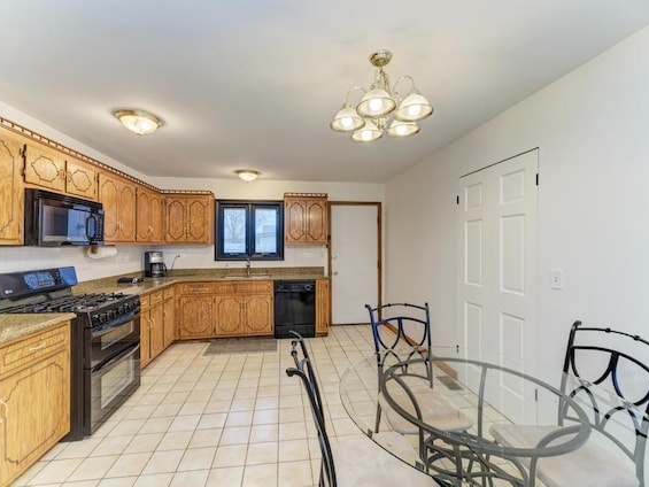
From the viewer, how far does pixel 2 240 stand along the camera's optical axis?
192cm

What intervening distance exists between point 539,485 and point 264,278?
3592mm

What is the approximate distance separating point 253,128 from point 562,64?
2.21m

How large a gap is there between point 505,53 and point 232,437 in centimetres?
294

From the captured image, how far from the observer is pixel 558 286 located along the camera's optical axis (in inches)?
79.1

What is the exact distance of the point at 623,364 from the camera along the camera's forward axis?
65.0 inches

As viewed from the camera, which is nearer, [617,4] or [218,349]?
[617,4]

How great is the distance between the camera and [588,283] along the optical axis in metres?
1.83

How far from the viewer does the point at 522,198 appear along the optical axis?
7.54 ft

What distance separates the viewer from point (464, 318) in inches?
117

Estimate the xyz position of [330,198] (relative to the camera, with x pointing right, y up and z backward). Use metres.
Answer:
(0.09, 0.75, -5.16)

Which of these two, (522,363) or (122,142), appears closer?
(522,363)

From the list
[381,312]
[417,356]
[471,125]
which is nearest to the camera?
[417,356]

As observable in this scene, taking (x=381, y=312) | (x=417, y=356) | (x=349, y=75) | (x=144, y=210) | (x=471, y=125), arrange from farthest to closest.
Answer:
(x=381, y=312) → (x=144, y=210) → (x=471, y=125) → (x=417, y=356) → (x=349, y=75)

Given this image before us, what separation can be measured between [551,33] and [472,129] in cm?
127

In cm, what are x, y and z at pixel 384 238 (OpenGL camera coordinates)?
(100, 9, -526)

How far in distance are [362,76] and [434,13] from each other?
0.59 meters

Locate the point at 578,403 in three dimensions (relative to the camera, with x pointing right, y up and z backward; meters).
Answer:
(1.24, -0.79, -1.54)

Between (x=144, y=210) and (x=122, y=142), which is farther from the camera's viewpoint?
(x=144, y=210)

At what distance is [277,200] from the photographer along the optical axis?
16.3 feet

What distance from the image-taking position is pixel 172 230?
4.41 meters

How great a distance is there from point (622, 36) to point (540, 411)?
85.3 inches

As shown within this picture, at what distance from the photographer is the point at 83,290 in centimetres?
313
